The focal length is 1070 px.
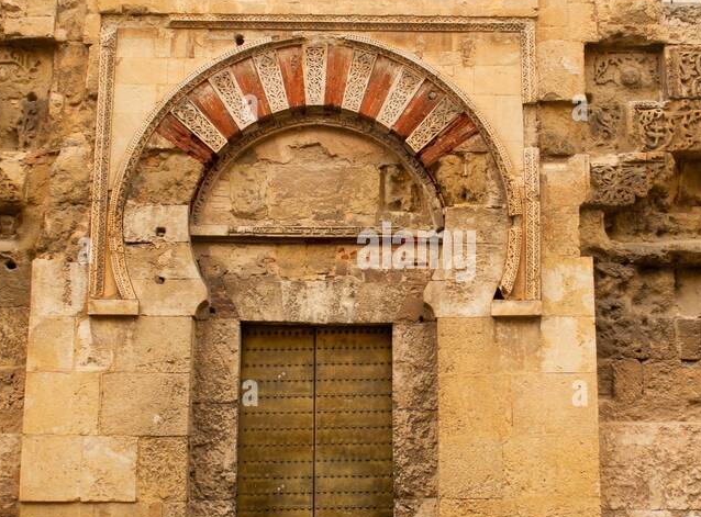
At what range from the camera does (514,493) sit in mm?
6094

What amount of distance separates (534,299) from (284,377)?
1585 millimetres

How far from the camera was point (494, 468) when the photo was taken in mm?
6118

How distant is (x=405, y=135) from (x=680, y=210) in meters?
1.83

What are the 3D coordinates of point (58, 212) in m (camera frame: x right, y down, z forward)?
(-1.75, -0.27, 6.61)

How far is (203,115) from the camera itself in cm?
665

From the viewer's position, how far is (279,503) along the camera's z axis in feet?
21.0

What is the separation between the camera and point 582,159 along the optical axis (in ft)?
21.7

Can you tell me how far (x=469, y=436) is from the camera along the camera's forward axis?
20.2 feet

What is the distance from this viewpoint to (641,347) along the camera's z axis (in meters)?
6.57

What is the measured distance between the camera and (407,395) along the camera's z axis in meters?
6.40

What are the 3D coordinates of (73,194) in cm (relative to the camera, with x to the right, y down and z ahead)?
(-167, -38, 662)

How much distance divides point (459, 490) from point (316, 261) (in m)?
1.63

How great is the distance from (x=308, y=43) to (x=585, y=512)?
129 inches

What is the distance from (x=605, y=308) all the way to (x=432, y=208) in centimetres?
125

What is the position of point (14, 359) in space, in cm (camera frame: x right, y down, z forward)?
(-201, 61, 657)

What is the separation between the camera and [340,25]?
6.74 meters

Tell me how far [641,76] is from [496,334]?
1977 millimetres
